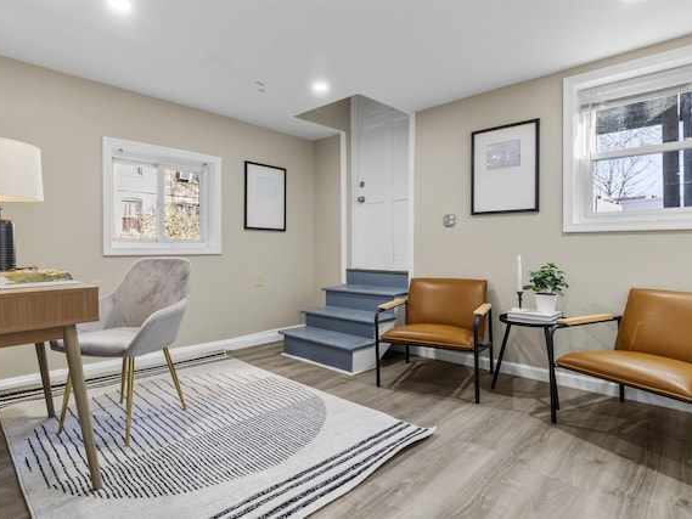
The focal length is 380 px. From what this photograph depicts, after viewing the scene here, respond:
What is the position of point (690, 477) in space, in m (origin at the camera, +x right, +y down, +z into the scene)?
(1.51, 0.95, 1.71)

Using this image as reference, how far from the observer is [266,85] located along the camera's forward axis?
3097mm

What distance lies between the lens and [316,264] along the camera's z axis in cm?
470

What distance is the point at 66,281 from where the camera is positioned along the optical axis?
5.17 ft

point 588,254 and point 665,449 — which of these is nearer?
point 665,449

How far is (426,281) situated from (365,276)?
3.30 ft

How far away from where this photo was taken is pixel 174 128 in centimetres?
343

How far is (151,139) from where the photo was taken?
10.8 ft

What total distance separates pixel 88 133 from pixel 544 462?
3.70 meters

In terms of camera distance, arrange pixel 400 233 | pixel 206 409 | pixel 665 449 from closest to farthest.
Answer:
pixel 665 449 < pixel 206 409 < pixel 400 233

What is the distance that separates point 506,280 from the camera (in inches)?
124

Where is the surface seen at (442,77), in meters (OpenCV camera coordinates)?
(0.74, -1.41, 2.96)

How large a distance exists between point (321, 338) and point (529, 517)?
214 centimetres

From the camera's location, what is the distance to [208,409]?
239cm

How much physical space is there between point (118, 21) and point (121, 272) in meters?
1.86

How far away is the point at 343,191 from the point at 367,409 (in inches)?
104

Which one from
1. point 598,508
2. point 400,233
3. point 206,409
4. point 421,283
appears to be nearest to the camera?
point 598,508

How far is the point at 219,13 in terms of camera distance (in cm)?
215

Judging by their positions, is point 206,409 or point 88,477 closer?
point 88,477

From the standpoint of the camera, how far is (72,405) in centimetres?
239

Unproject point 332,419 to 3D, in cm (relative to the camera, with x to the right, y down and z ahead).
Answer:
(-8, 94, 222)

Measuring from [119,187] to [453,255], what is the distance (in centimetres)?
299

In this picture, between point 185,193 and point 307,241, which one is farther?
point 307,241
